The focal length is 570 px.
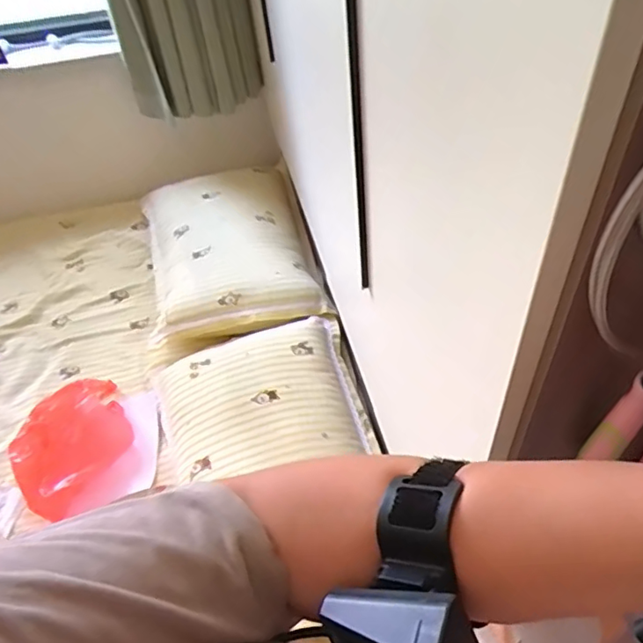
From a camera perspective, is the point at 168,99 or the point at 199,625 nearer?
the point at 199,625

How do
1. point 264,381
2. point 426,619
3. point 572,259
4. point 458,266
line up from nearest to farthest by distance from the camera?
1. point 426,619
2. point 572,259
3. point 458,266
4. point 264,381

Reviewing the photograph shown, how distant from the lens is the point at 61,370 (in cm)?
133.6

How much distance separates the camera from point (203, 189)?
1.547 m

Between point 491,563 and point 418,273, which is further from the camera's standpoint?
point 418,273

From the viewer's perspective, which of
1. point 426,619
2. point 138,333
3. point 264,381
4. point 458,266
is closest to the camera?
point 426,619

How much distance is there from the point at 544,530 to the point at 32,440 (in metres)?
1.126

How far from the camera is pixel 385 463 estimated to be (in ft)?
0.916

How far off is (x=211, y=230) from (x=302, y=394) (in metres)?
0.556

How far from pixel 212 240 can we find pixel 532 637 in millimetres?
1144

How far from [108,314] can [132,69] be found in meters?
0.579

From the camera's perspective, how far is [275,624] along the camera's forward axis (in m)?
0.274

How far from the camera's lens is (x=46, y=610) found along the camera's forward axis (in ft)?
0.656

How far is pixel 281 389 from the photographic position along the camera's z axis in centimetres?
111.2

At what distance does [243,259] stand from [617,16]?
48.43 inches

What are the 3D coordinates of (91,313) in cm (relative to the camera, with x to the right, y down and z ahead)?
(-55.9, -1.0, 145.3)

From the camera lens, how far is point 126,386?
1.315m

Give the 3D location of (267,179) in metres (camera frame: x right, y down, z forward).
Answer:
(-0.136, -0.370, 1.585)

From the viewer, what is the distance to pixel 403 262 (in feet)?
3.212

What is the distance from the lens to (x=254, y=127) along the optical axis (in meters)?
1.609

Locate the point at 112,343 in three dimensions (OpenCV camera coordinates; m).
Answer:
(-0.495, 0.061, 1.399)

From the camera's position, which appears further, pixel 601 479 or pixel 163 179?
pixel 163 179

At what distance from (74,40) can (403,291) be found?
0.987 meters
